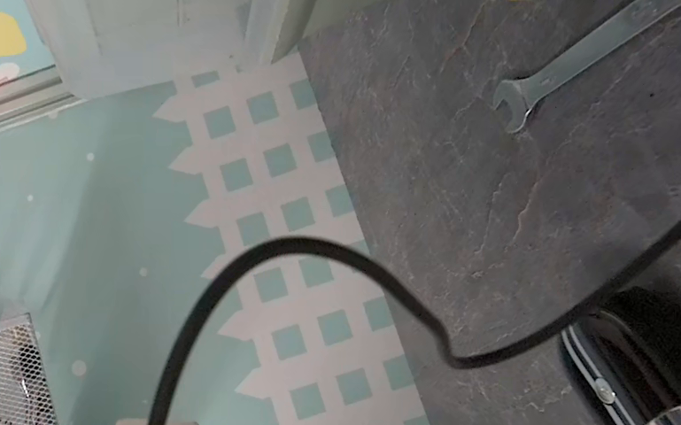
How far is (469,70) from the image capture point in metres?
0.390

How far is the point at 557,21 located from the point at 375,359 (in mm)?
409

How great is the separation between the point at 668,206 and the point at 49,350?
53.4 centimetres

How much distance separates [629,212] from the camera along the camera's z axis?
1.022ft

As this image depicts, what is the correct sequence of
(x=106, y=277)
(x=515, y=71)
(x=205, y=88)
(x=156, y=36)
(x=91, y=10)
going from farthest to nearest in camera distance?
(x=205, y=88), (x=106, y=277), (x=515, y=71), (x=156, y=36), (x=91, y=10)

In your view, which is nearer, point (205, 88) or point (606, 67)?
point (606, 67)

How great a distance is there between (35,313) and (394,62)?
16.66 inches

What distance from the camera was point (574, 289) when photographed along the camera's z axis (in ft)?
1.168

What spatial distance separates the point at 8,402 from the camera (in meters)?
0.428

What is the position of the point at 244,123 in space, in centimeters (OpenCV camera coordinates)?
(-11.0, -9.5, 70.0)

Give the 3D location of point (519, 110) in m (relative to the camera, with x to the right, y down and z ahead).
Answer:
(0.080, -0.044, 0.353)

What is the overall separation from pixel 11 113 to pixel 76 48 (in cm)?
42.4

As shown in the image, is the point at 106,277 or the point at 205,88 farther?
the point at 205,88

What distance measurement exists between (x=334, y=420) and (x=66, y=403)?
0.942 ft

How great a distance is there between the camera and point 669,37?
0.277 meters

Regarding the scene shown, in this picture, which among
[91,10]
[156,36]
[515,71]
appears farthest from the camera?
[515,71]

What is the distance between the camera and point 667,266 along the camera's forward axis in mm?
300

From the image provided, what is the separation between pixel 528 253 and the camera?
0.383 m

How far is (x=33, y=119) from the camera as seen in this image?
25.29 inches

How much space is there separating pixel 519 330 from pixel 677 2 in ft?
0.642

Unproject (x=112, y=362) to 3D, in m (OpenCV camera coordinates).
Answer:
(-0.238, 0.147, 0.598)

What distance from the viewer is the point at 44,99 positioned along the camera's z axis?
2.061 feet

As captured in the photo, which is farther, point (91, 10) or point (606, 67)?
point (606, 67)
